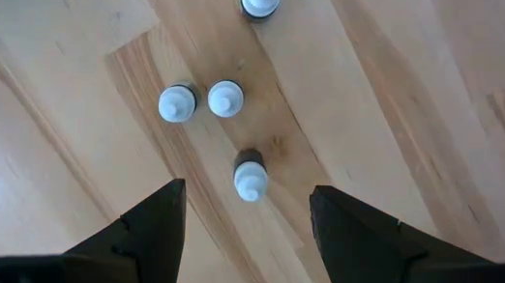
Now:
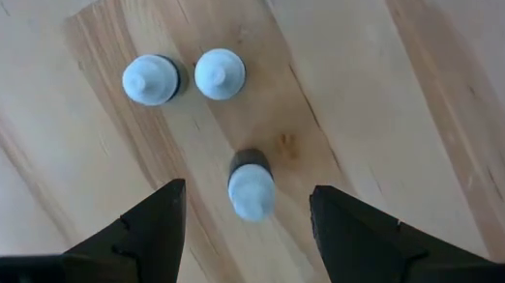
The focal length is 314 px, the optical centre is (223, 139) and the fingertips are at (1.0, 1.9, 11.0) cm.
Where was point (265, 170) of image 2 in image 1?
[261, 166]
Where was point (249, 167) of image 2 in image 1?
[248, 164]
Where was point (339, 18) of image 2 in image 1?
[312, 48]
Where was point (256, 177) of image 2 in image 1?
[254, 171]
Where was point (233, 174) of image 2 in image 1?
[237, 169]
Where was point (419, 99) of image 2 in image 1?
[375, 107]
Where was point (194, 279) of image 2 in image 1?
[207, 249]
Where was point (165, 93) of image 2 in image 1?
[188, 113]
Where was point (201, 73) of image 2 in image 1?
[213, 102]
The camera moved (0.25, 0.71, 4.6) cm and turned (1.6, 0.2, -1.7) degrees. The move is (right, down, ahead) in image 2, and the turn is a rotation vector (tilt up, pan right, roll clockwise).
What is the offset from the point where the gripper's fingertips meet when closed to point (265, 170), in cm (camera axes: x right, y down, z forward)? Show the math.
In image 1: (261, 166)
Lens distortion: small
With the camera's turn undone = (261, 166) rotated by (-1.6, -0.2, 1.7) degrees = (259, 176)
Parallax in x = 259 − 265 = -6 px, too small to triangulate
Depth ≈ 11.8 cm
Right of the camera = (x − centre x) × depth ÷ focal length = (265 − 223) × 11.8 ÷ 314 = 1.6 cm
Down from the camera = (y − centre y) × depth ÷ focal length = (170 − 139) × 11.8 ÷ 314 = 1.2 cm
Offset = (right, down, depth) − fingertips = (1.6, 1.2, 11.8) − (1.0, 1.9, 11.0) = (0.6, -0.7, 0.8) cm
Is that point where the fingertips would close? maybe
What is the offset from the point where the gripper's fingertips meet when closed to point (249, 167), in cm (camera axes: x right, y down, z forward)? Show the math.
In image 1: (248, 164)
Lens distortion: small
With the camera's turn undone = (248, 164) rotated by (-1.6, -0.2, 1.7) degrees = (246, 174)
Parallax in y = 174 − 167 = 7 px, too small to triangulate
Depth ≈ 11.8 cm
Right of the camera = (x − centre x) × depth ÷ focal length = (249 − 223) × 11.8 ÷ 314 = 1.0 cm
Down from the camera = (y − centre y) × depth ÷ focal length = (167 − 139) × 11.8 ÷ 314 = 1.1 cm
Offset = (right, down, depth) − fingertips = (1.0, 1.1, 11.8) − (1.0, 1.9, 11.0) = (0.0, -0.8, 0.8) cm
Is that point where the fingertips would close? maybe
